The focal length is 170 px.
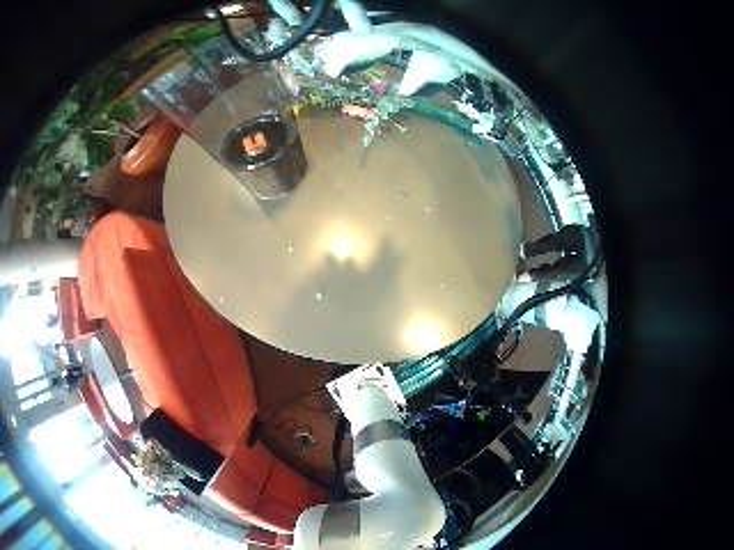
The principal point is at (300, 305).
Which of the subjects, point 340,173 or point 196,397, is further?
point 196,397

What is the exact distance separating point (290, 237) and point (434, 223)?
0.247 m

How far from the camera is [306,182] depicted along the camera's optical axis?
9.82 inches

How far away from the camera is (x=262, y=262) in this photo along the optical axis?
0.279 metres

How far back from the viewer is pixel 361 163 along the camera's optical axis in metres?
0.230

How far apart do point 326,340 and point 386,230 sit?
7.97 inches

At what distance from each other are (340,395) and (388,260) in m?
0.288

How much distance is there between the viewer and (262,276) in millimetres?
282

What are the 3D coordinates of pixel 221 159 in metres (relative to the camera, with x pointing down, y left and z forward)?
(-0.177, 0.094, 0.155)

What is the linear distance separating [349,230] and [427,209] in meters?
0.147

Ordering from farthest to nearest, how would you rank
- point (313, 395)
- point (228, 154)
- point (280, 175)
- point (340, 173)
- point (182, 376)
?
point (313, 395) > point (182, 376) > point (340, 173) > point (280, 175) > point (228, 154)

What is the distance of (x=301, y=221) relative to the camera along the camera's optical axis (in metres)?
0.260

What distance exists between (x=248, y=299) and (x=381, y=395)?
1.038 feet

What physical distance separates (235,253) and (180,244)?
0.143 metres

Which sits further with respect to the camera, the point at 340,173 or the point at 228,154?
the point at 340,173

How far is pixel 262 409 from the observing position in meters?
1.104

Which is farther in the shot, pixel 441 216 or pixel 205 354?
pixel 205 354

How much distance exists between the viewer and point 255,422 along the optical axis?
1129 mm

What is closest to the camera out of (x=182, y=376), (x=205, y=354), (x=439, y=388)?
(x=439, y=388)

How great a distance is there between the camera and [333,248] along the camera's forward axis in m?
0.257

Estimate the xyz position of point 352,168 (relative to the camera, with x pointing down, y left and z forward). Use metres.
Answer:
(-0.232, -0.089, 0.234)

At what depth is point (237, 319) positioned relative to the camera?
301 mm

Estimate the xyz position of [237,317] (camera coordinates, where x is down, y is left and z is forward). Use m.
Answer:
(0.023, 0.112, 0.300)
